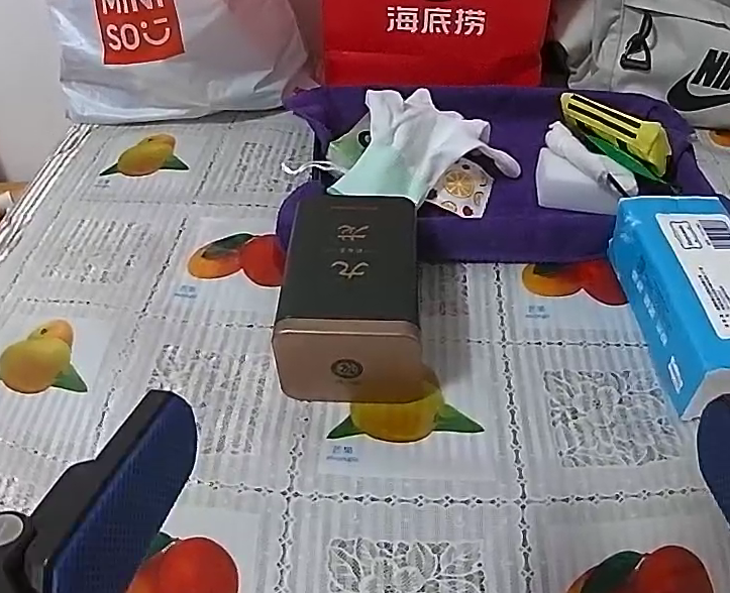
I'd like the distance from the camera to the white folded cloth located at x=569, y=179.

0.470 metres

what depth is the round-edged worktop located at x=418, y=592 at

0.284 metres

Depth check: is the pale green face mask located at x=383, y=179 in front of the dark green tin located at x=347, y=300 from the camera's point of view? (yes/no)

No

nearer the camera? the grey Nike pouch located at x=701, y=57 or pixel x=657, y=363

Pixel x=657, y=363

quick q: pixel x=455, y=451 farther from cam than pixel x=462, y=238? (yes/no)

No

